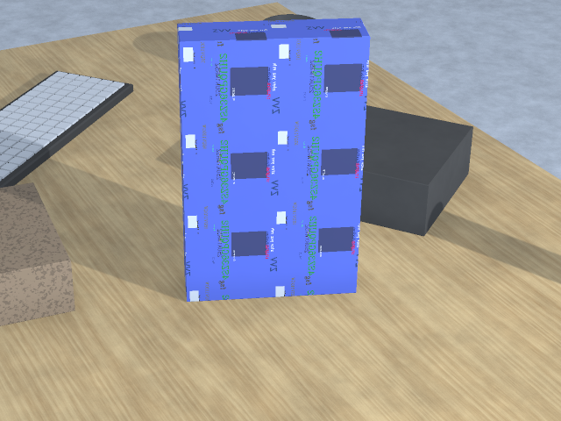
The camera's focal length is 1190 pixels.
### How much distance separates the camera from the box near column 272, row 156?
120 cm

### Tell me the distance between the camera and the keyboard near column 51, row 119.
163 cm

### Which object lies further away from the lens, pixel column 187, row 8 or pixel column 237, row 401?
pixel column 187, row 8

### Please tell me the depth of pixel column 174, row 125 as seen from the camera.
166 cm

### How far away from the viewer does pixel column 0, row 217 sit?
130 cm

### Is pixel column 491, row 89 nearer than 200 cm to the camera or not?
nope

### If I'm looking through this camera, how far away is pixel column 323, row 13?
431 cm

